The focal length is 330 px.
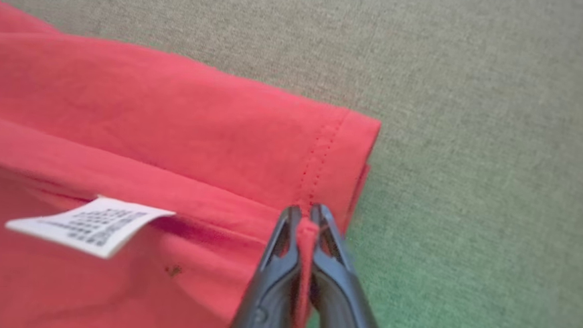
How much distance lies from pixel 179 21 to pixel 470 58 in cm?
13.7

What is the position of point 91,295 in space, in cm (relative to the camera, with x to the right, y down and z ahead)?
(-8.2, 5.4, 13.3)

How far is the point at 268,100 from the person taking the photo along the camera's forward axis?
0.136 m

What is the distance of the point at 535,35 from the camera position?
5.79 inches

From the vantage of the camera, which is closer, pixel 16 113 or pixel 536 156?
pixel 536 156

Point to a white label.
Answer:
[88,226]

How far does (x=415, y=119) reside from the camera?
0.452 feet

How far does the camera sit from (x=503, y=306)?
11.3 centimetres

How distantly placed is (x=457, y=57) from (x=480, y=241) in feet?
0.265

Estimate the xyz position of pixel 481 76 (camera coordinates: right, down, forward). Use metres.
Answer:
(0.082, -0.038, 0.142)

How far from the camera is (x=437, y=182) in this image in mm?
129

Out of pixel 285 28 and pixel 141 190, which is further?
pixel 285 28

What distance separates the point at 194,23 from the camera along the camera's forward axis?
16.6 cm

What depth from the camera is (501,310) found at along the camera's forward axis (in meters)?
0.112

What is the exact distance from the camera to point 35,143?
142 mm

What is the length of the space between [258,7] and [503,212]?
0.467 feet

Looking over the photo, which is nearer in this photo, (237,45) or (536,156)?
(536,156)

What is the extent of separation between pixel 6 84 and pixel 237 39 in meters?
0.110
